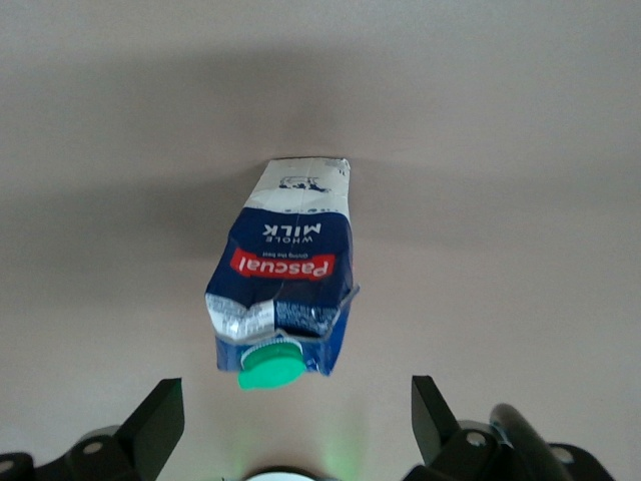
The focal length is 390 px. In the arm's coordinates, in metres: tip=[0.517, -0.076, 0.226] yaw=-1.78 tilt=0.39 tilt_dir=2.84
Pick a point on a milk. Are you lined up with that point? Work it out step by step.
Milk: pixel (286, 291)
Where the gripper would land: (301, 338)
Offset right in the image ≈ -0.007 m
Offset up in the image ≈ 0.020 m
Image right, in the arm's axes = (cos(yaw), sin(yaw)) = (cos(-1.78), sin(-1.78)) = (-0.208, -0.978)
Image up, in the arm's axes = (-sin(yaw), cos(yaw)) = (0.978, -0.208)
Move = offset right × image right + offset up × image up = -0.007 × (-0.208, -0.978) + 0.020 × (0.978, -0.208) = (0.021, 0.003) m
Goal = tip + move = (0.517, -0.076) + (0.021, 0.003) = (0.538, -0.073) m
Distance to move = √(0.021² + 0.003²) = 0.021 m
Lined up (within 0.02 m)? 0.021 ≥ 0.02, so no
